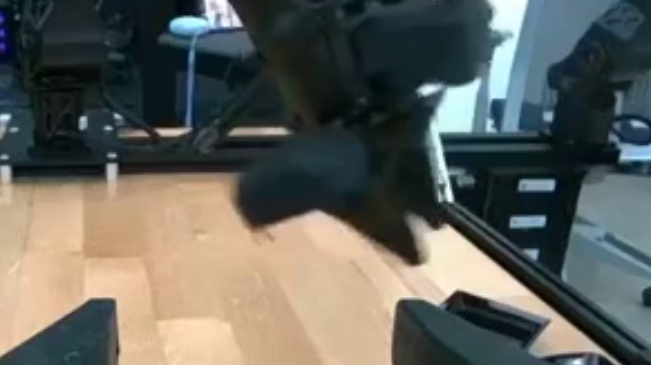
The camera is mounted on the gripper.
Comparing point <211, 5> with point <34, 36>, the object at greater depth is point <211, 5>.
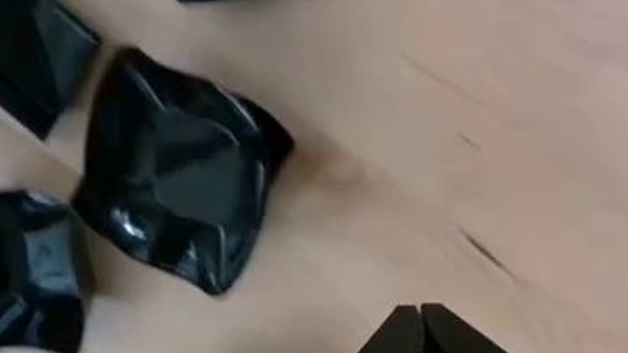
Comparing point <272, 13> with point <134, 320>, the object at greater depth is point <134, 320>.
